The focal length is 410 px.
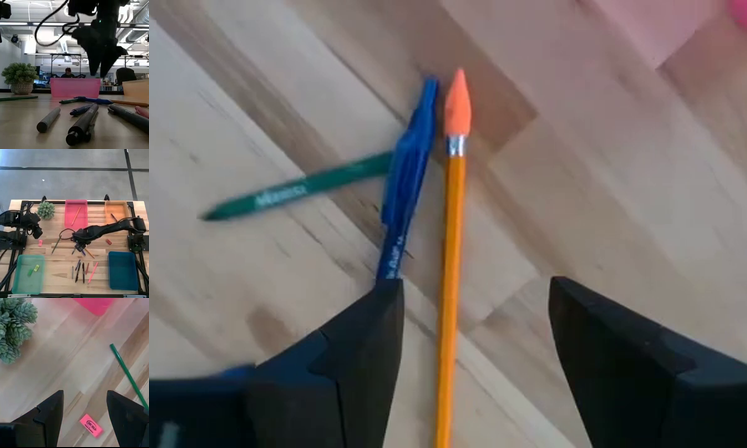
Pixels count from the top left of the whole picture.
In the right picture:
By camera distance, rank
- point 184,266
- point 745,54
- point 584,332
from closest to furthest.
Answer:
1. point 584,332
2. point 745,54
3. point 184,266

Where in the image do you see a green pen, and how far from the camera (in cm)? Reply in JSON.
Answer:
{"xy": [298, 187], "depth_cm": 16.9}

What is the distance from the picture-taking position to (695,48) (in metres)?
0.158

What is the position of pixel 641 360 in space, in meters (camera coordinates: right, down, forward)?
(0.032, 0.022, 0.066)

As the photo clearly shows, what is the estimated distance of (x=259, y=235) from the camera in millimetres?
175

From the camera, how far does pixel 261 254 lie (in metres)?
0.177

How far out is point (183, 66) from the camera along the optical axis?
0.165 m

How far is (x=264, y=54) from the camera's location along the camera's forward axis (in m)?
0.163

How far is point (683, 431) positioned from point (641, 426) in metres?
0.011

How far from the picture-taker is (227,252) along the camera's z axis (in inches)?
6.97

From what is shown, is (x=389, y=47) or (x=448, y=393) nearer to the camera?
(x=389, y=47)

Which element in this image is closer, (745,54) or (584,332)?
(584,332)

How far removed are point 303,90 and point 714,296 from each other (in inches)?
7.65

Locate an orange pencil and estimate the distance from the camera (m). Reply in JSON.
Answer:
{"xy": [450, 260], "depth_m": 0.172}

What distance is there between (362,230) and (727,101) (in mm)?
157

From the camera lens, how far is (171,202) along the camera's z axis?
17.4 centimetres

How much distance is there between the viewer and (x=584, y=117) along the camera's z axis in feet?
0.536

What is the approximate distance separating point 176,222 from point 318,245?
2.53 inches

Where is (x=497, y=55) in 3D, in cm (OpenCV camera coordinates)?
(2.0, -6.7, 16.0)

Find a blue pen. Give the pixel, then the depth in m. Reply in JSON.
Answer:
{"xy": [409, 174], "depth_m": 0.165}
